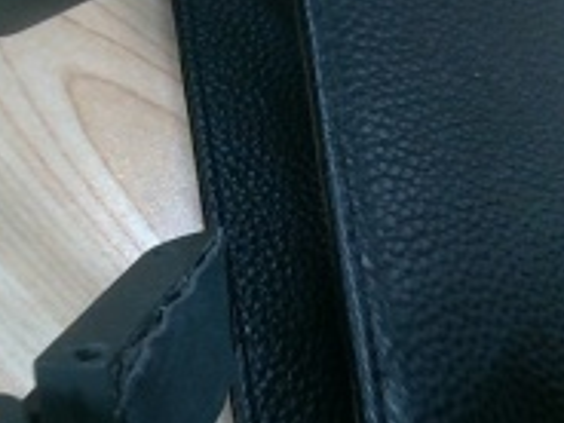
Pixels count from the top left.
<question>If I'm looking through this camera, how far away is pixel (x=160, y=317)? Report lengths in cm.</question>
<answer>7.4</answer>
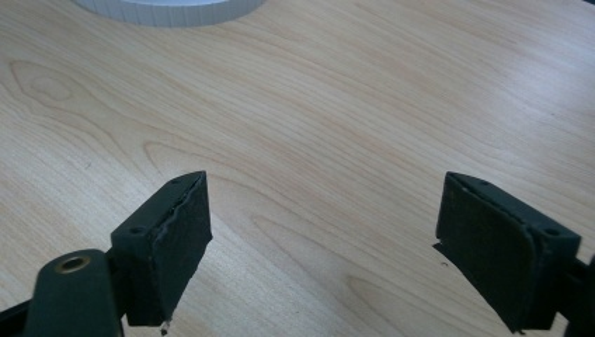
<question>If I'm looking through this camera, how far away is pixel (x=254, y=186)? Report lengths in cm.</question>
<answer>14.9</answer>
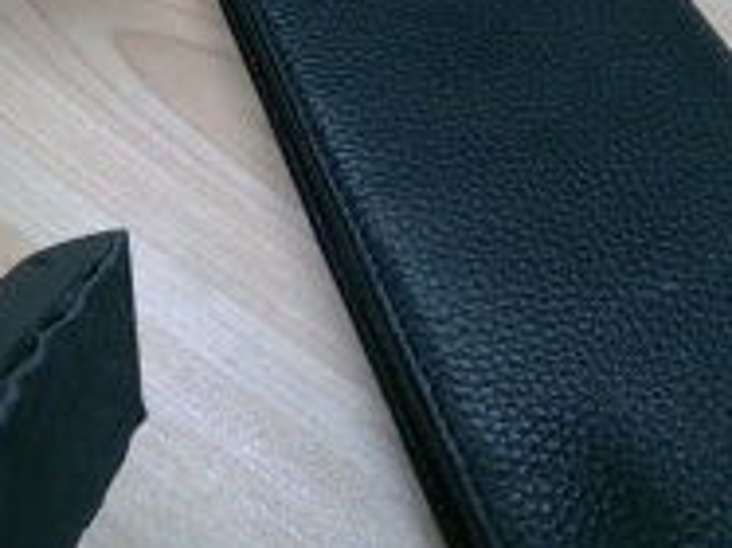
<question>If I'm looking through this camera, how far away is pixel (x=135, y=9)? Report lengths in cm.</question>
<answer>18.1</answer>
